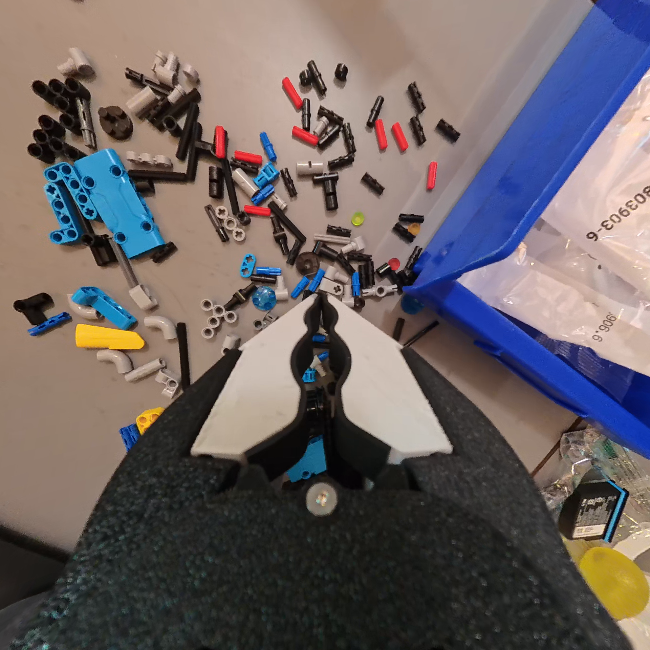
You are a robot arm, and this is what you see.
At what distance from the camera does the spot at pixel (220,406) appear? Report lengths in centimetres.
Looks like 7.5 cm.
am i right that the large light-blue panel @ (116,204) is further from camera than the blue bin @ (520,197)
yes
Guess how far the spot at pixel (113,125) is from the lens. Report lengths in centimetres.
The camera is 15.3 cm from the spot at pixel (113,125).
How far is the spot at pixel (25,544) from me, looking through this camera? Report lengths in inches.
7.3 in, roughly.
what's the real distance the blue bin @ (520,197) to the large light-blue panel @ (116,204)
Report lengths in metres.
I'd say 0.201 m.
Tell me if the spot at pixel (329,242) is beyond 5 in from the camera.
yes
